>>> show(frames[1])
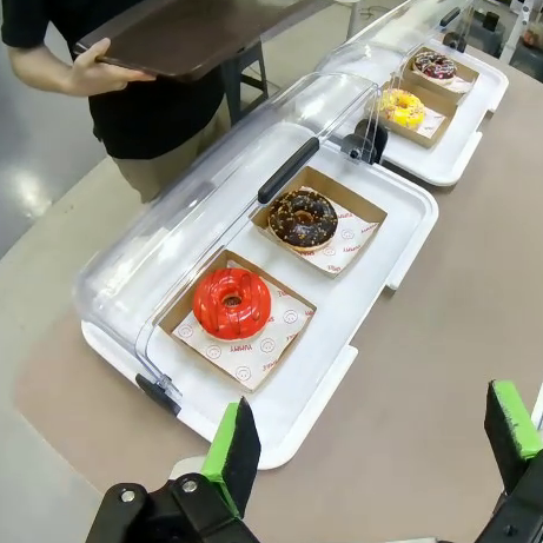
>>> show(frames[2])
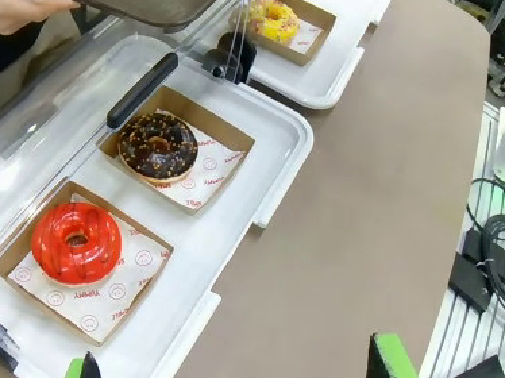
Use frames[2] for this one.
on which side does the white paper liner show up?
left
